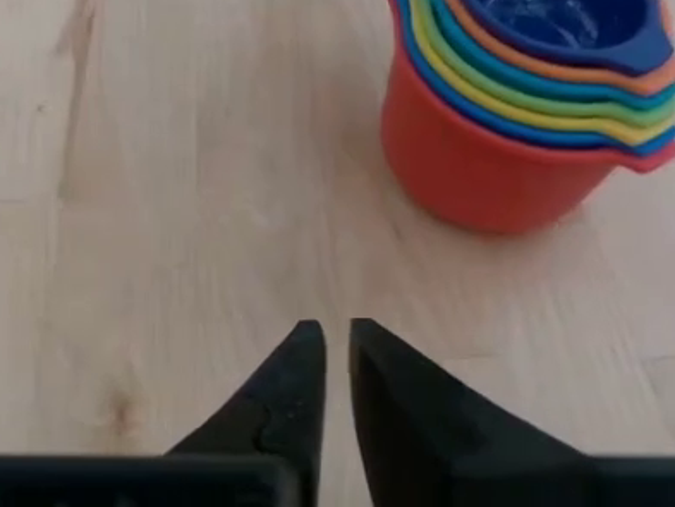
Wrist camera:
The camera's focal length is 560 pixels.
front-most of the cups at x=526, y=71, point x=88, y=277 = cups at x=526, y=71
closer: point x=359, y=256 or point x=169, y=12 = point x=359, y=256
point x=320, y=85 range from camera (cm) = 23
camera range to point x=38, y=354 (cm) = 16
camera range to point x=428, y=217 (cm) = 20
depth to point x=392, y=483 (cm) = 8
